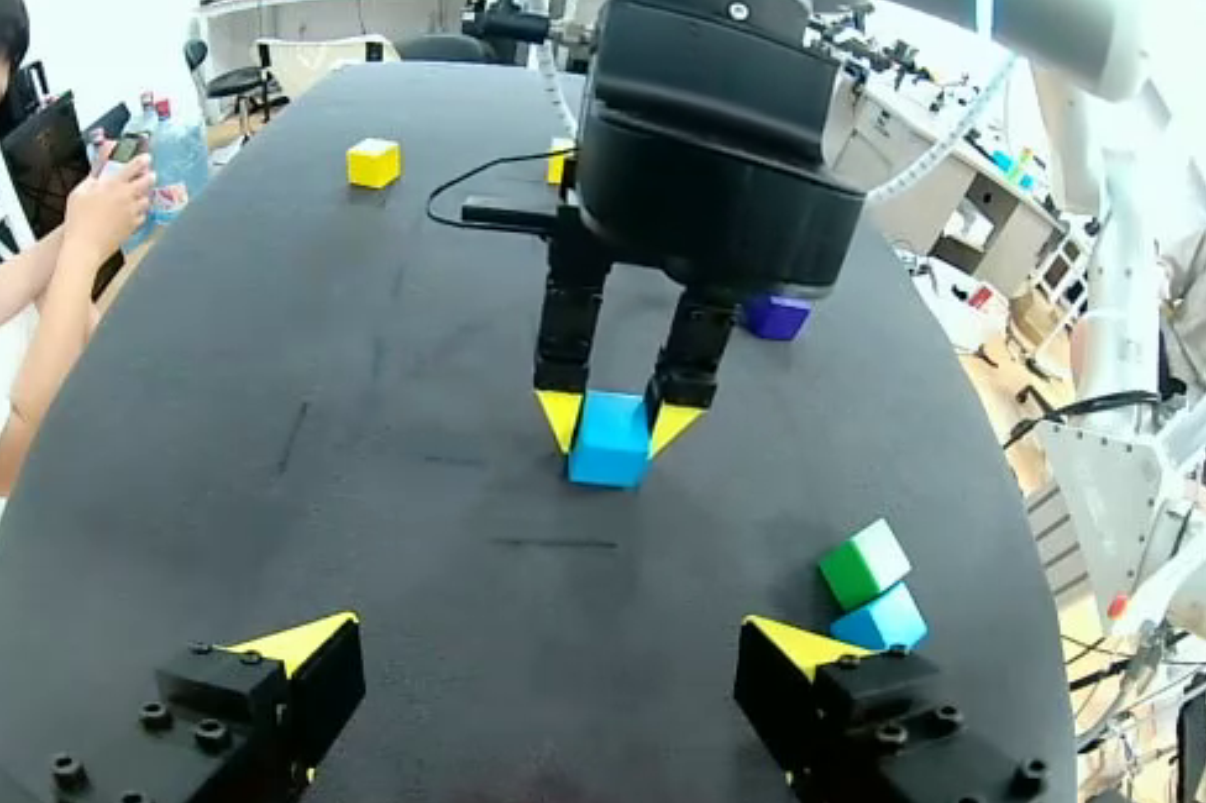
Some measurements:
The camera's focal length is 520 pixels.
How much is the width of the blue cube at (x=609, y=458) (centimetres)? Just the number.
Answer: 3.1
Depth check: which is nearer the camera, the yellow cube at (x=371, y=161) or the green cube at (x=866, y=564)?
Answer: green cube
